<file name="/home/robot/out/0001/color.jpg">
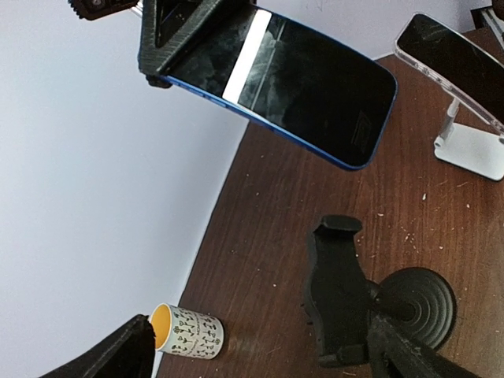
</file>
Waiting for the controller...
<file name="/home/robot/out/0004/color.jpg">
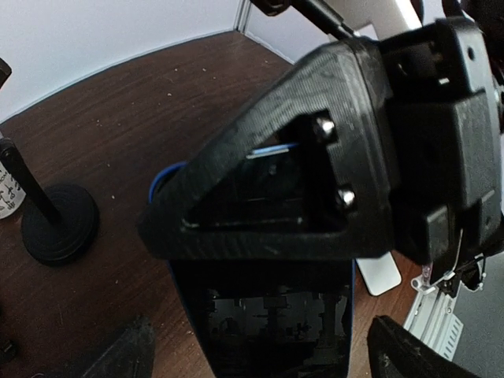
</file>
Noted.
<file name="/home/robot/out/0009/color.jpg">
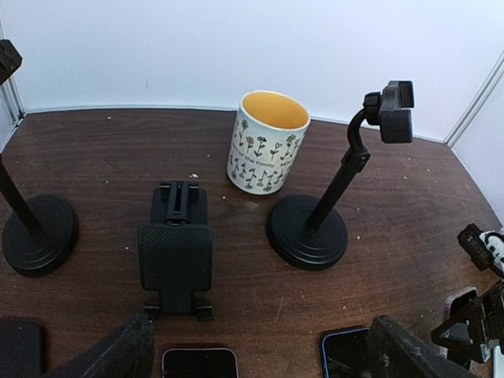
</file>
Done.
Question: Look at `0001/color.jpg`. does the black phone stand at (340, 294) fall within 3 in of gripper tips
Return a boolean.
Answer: True

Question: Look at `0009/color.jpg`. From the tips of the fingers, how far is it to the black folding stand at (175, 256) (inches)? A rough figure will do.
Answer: From the end effector fingertips to the black folding stand at (175, 256) it is 6 in.

